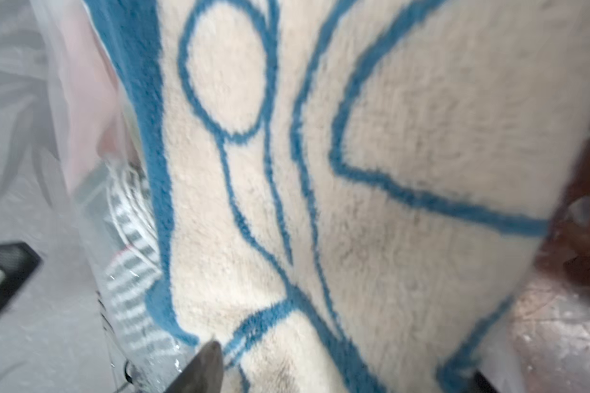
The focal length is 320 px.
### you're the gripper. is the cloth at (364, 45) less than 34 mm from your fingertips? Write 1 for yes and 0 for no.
0

